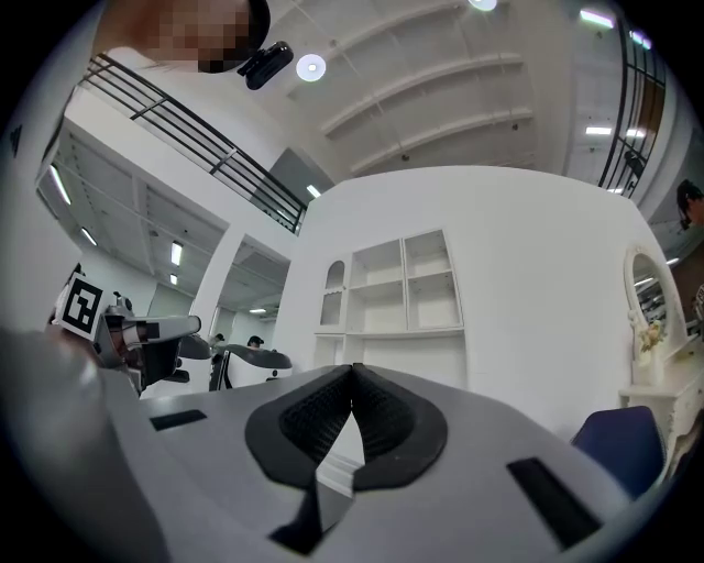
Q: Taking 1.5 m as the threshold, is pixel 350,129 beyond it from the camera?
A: Yes.
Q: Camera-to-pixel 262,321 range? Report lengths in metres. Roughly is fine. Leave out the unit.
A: 6.5
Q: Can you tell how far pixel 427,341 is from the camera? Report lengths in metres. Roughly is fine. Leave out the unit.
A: 1.0
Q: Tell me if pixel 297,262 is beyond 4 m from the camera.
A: No.
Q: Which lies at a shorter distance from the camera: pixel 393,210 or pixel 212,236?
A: pixel 393,210
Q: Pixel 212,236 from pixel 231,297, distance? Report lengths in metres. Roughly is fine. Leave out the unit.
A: 3.8
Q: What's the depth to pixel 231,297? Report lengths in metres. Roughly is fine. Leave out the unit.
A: 5.2
